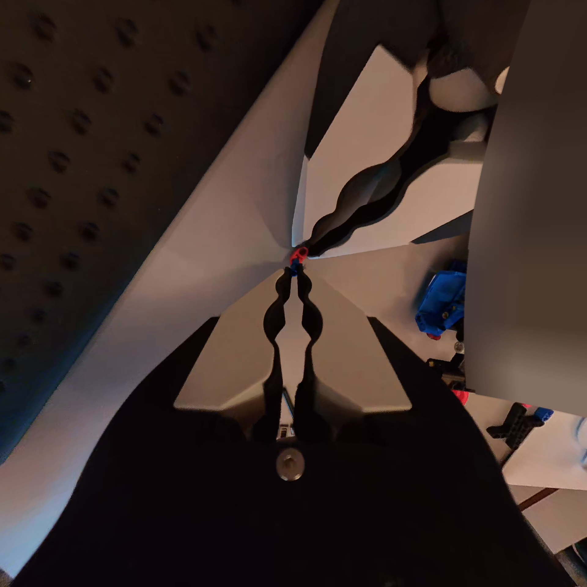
closest to lens, pixel (437, 127) or pixel (367, 522) = pixel (367, 522)
which nearer pixel (223, 208) or pixel (161, 564) = pixel (161, 564)
farther from viewpoint pixel (39, 352) vs pixel (312, 227) = pixel (39, 352)
distance camera to pixel (112, 366) = 18.5 cm
distance pixel (367, 522) to pixel (437, 127) = 13.0 cm
